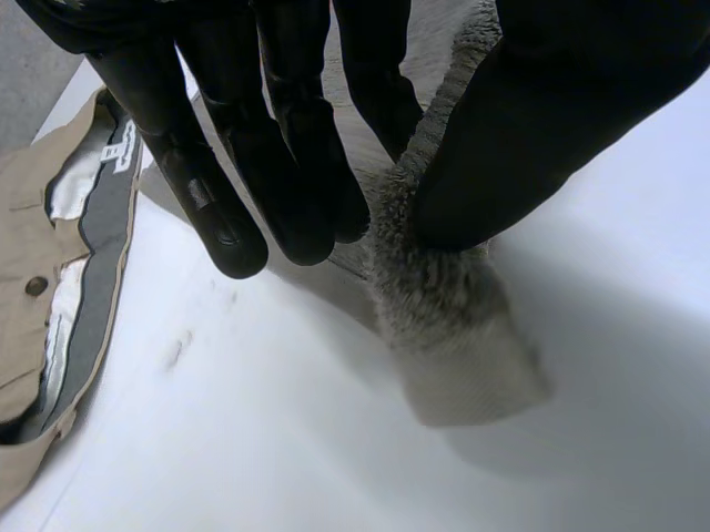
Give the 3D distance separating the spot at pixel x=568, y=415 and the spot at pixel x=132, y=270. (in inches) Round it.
I'd say 12 in.
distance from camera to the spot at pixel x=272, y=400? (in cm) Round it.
The depth is 22 cm.
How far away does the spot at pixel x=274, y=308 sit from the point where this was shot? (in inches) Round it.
It's roughly 9 in from the lens.
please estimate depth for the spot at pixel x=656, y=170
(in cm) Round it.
Its depth is about 16 cm.
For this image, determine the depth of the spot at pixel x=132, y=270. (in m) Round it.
It's 0.32 m away.
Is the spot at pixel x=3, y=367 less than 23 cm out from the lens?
Nope.
